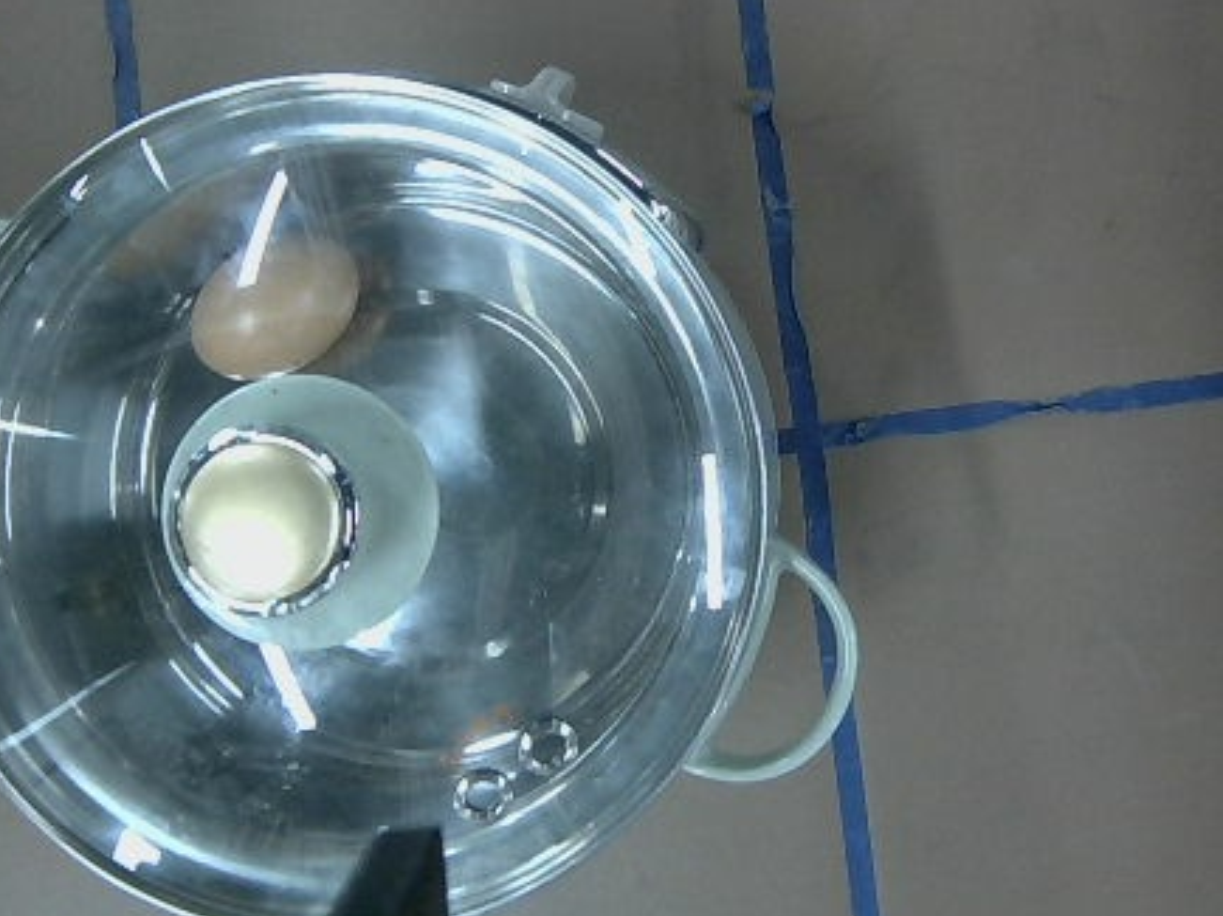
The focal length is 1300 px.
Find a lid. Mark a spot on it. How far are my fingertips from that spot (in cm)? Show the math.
Where the fingertips would meet: at (837, 856), depth ≈ 16.0 cm
Lid: at (536, 429), depth ≈ 44.6 cm
Ahead = object depth − fingertip depth = 44.6 − 16.0 = 28.6 cm
Right of the fingertips ≈ -8.4 cm
Down from the fingertips ≈ -3.8 cm
Distance = √(ahead² + right² + down²) = √(28.6² + (-8.4)² + (-3.8)²) = 30.0 cm
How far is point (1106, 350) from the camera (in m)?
0.49
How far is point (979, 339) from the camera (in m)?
0.49
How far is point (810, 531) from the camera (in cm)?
49.1
